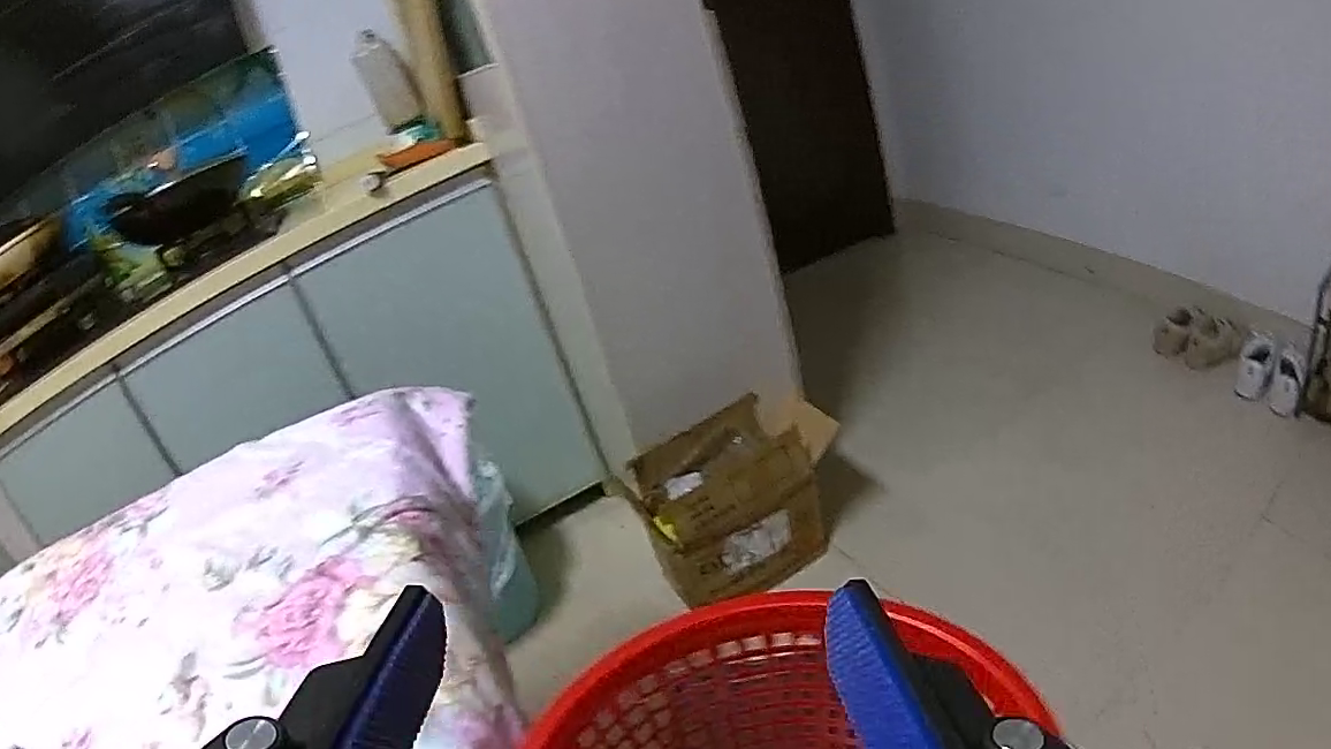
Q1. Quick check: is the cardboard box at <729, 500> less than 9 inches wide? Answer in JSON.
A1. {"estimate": false}

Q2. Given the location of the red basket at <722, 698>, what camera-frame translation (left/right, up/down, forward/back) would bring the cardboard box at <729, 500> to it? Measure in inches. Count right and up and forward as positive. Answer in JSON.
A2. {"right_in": -4.0, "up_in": -0.3, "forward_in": -29.7}

